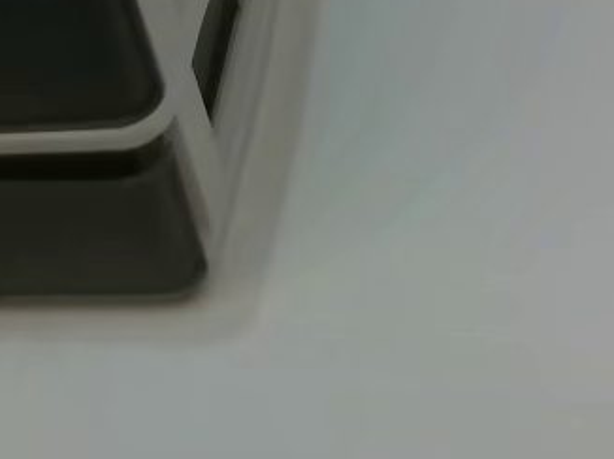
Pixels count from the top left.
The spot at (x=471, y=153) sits 57 cm from the camera.
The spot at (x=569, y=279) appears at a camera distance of 51 cm.
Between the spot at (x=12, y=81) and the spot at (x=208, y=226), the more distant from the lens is the spot at (x=208, y=226).
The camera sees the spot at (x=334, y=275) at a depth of 53 cm.
